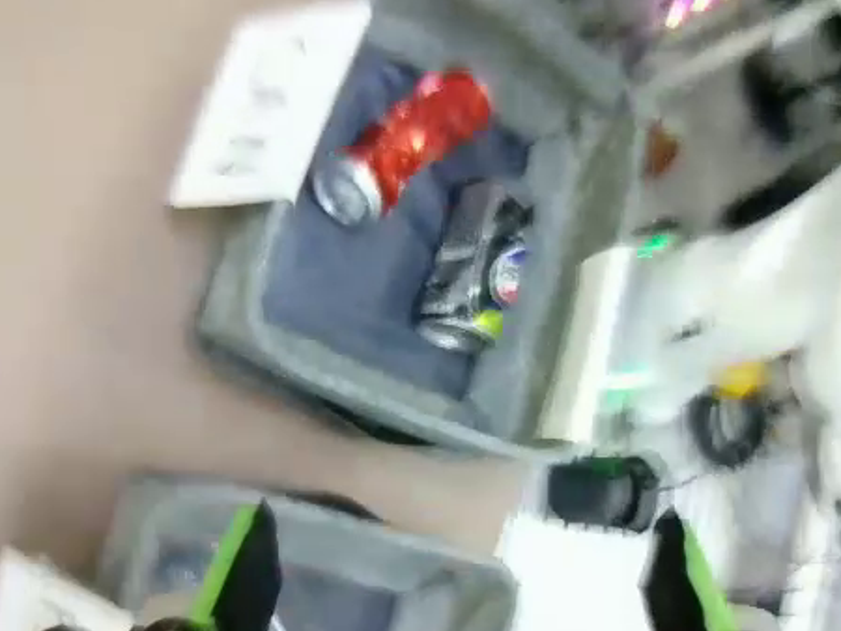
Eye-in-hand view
- Not the pixel distance, the real one: how far is the red can at (399, 140) from the basket at (356, 404)? A rough figure will do.
- About 18 cm
- Edge to edge, how wide is the red can? A rough figure will do.
- About 4 cm
- Find the depth of the red can. A rough figure will do.
- About 41 cm
